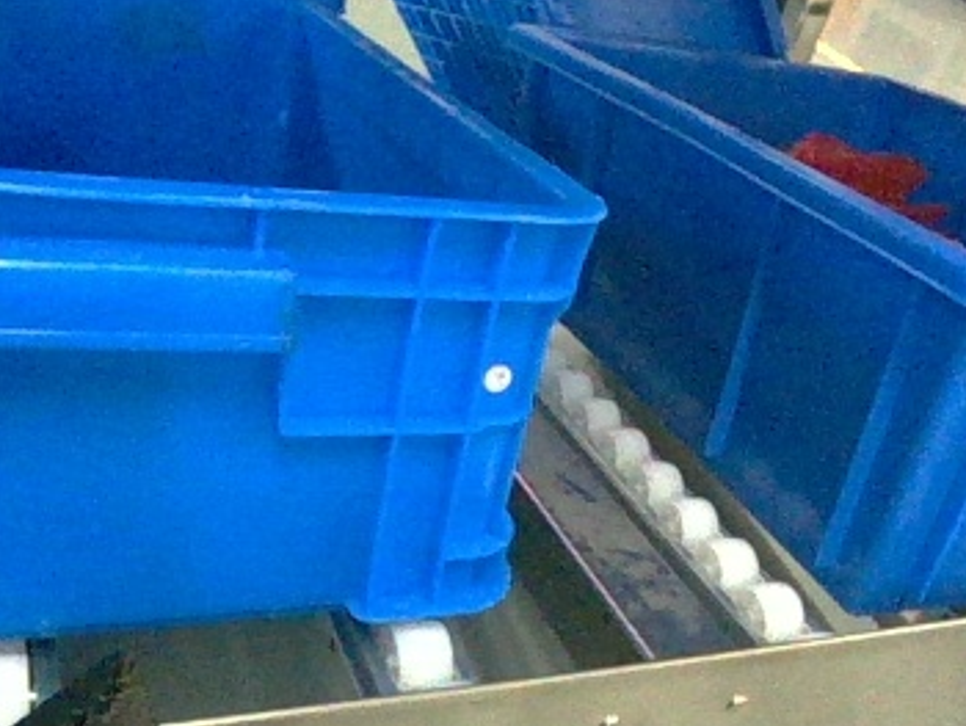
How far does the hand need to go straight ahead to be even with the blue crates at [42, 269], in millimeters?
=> Around 195 mm to go.
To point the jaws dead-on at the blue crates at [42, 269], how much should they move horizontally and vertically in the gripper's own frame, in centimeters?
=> It's 13.3 cm left and 3.0 cm down in the gripper's frame.
